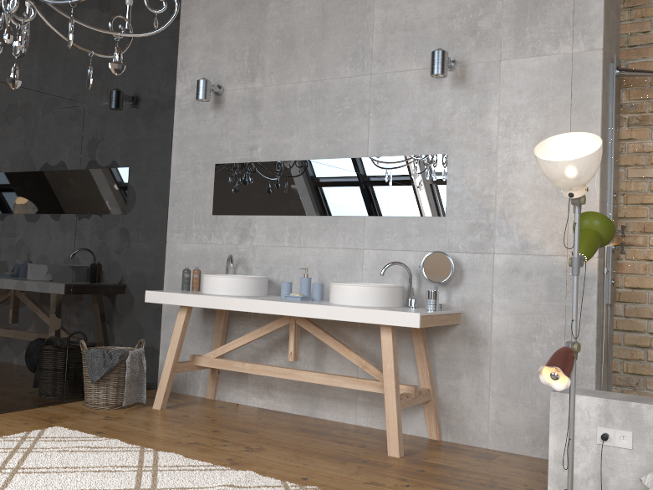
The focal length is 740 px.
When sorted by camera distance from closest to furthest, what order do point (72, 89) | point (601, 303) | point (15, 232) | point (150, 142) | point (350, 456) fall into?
point (601, 303)
point (350, 456)
point (15, 232)
point (72, 89)
point (150, 142)

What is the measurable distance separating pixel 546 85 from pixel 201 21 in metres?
2.74

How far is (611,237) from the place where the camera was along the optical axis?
3158mm

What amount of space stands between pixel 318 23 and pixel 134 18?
1.39 meters

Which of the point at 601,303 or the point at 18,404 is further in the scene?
the point at 18,404

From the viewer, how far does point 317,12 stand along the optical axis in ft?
16.4

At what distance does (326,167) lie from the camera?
4899 mm

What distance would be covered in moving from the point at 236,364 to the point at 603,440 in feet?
8.22

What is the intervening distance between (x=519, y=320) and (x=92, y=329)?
9.34 feet

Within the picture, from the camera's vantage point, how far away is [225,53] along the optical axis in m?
5.43

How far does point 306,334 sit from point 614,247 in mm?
2239

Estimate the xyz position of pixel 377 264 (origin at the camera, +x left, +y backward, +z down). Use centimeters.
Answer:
(-32, -466, 12)

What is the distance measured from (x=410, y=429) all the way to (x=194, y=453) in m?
1.35

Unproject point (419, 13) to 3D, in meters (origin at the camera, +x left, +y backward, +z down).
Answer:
(-0.58, -4.59, -1.45)

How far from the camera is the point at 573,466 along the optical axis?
316 cm

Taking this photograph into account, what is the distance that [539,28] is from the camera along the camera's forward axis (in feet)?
13.7

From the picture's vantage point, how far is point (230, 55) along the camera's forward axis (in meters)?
5.41

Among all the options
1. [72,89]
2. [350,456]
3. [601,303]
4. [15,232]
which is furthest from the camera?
[72,89]

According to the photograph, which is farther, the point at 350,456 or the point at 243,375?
the point at 243,375

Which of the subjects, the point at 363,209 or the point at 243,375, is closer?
the point at 363,209

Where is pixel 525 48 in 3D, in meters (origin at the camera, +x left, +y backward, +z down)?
(-1.14, -4.20, -1.13)

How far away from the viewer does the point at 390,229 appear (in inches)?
182

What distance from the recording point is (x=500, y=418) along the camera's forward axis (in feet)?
13.8
